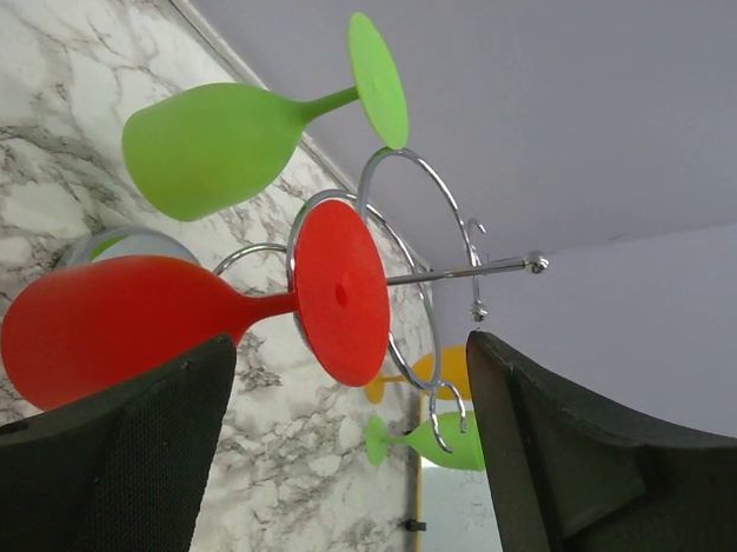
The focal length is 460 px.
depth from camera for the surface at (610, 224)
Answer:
0.92 meters
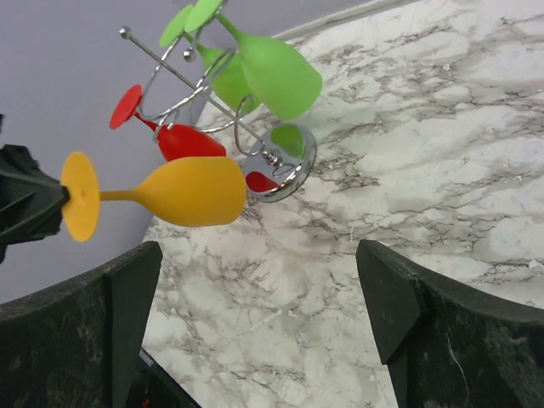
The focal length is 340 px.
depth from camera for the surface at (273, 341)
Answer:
0.45 meters
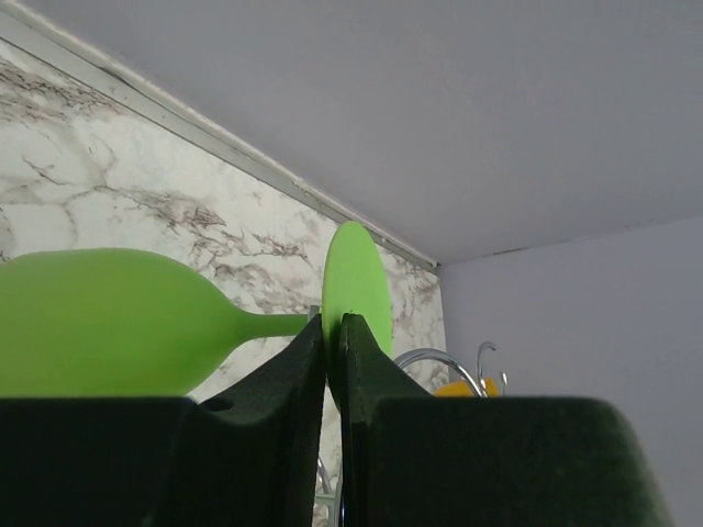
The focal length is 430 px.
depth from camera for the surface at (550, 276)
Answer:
0.94 meters
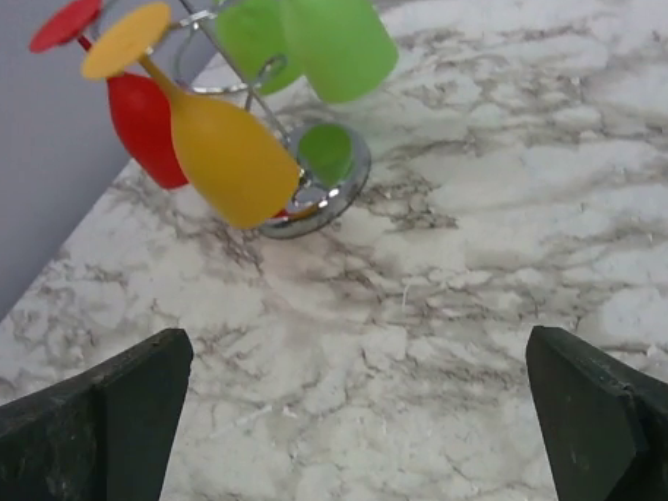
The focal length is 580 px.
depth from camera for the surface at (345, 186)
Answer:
0.57 meters
